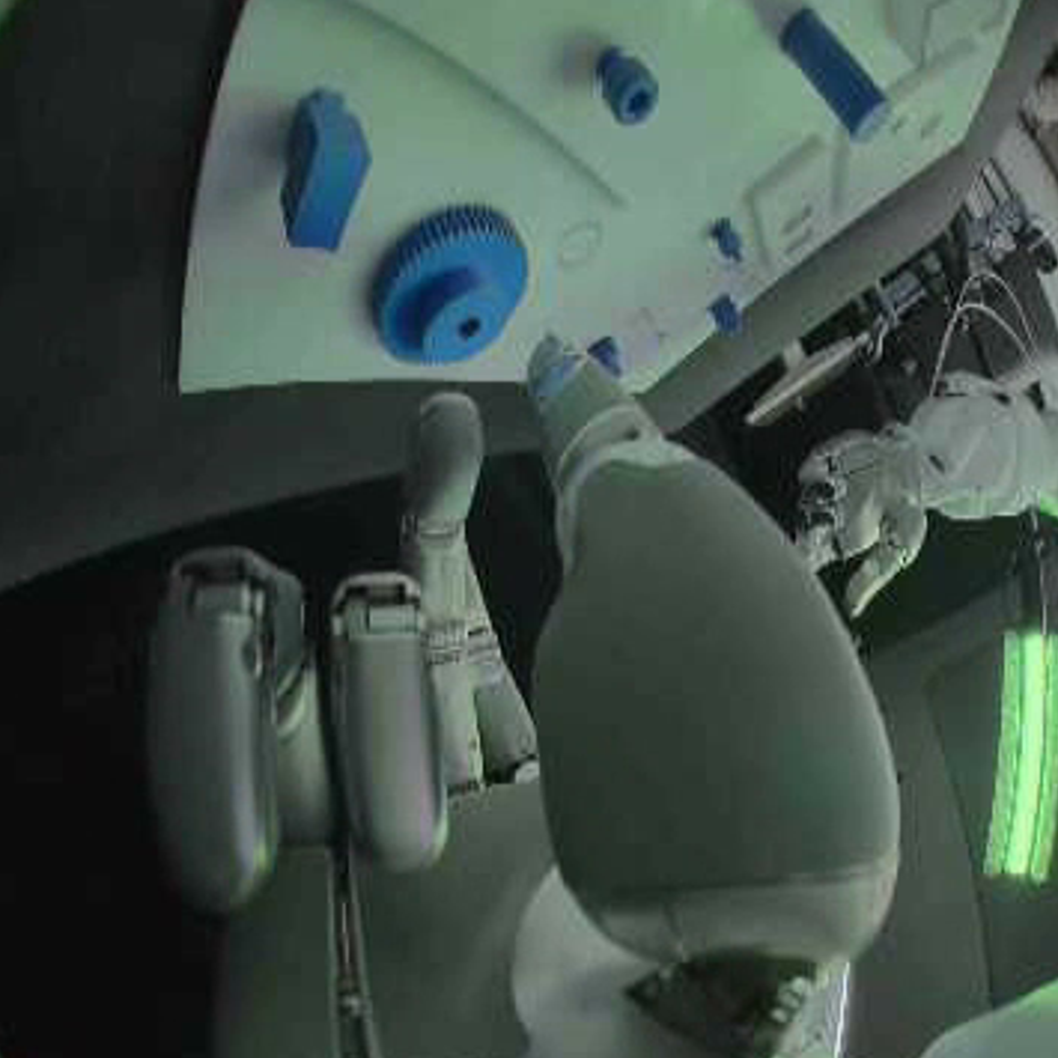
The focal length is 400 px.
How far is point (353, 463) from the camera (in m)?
0.23
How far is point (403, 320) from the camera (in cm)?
12.8
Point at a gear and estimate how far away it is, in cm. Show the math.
Location: (454, 281)
Endpoints: (385, 349), (509, 225)
Span in pixels = √((509 - 385)² + (349 - 225)²) = 175 px
Real span ≈ 5.8 cm
Depth = focal length × real span / span in pixels = 400 × 5.8 / 175 = 13.3 cm
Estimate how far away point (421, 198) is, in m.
0.10
